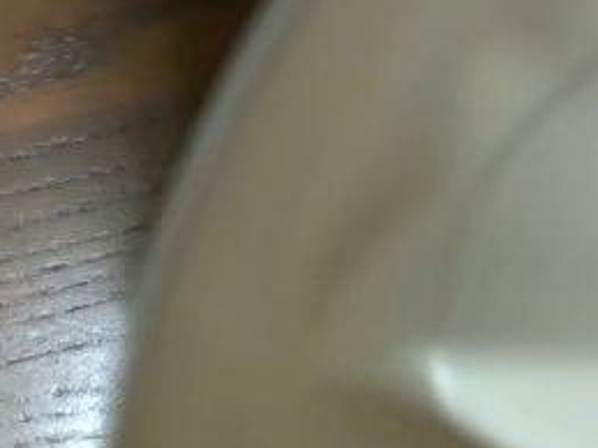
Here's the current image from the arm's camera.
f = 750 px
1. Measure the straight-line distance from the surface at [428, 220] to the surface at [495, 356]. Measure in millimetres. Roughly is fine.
23
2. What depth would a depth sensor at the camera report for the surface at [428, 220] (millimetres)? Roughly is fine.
111
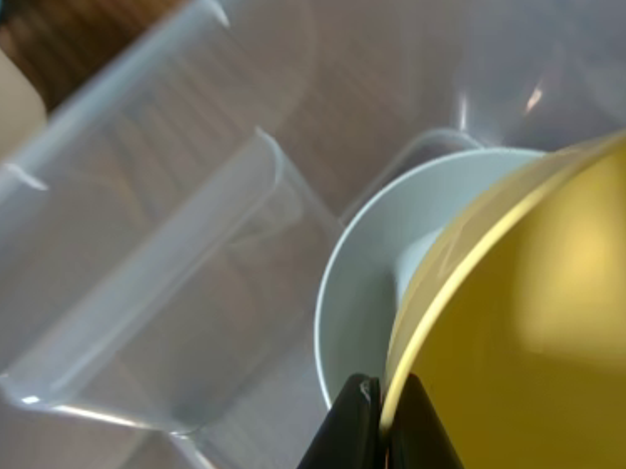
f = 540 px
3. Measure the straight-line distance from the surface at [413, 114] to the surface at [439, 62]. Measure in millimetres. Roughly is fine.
33
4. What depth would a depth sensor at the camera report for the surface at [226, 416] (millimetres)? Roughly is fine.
225
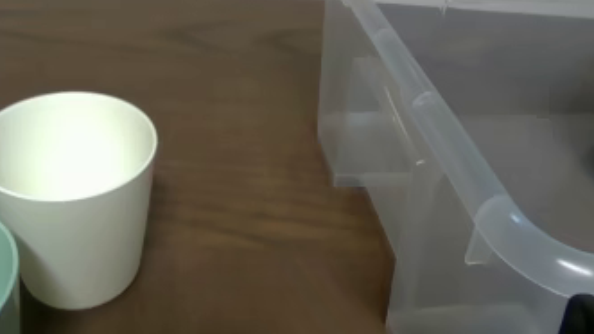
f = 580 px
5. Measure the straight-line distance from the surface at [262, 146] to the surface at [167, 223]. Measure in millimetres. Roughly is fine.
97
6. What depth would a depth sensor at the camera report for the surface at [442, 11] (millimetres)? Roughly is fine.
376
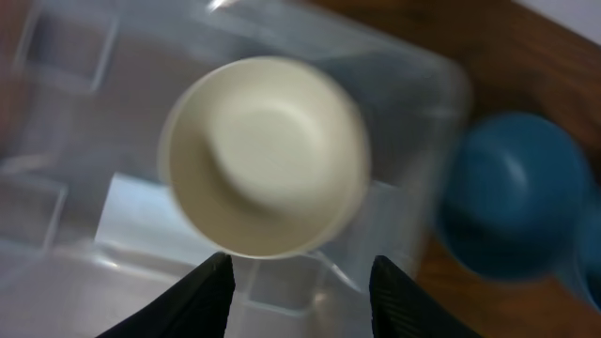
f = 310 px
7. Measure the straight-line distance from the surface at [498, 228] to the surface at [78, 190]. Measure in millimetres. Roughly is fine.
460
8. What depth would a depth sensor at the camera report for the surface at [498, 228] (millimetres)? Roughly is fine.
357
